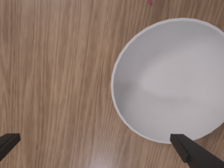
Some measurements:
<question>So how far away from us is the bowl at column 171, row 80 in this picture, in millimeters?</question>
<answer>It's roughly 219 millimeters from the lens.</answer>
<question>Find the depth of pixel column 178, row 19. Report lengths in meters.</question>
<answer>0.16 meters or so.</answer>
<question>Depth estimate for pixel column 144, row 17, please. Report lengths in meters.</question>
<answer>It's 0.21 meters away.</answer>
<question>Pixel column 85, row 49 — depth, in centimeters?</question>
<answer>I'd estimate 22 centimeters.</answer>
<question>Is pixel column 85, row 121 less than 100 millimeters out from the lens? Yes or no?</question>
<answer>No.</answer>
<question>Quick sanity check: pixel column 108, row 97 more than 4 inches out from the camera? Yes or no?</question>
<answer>Yes.</answer>
